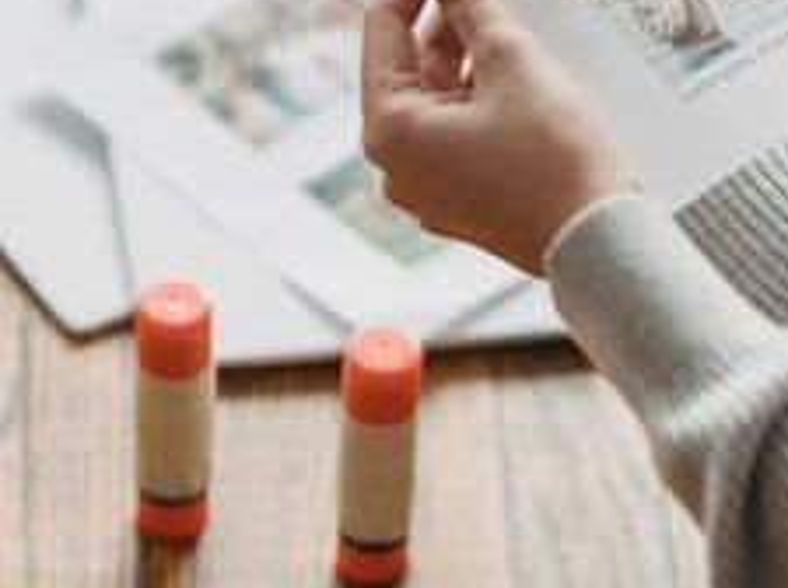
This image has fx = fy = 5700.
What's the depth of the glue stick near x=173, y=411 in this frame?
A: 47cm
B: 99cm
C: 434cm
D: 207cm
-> D
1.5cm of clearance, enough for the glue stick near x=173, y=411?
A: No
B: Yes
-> A
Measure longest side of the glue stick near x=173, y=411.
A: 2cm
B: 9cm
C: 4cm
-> B
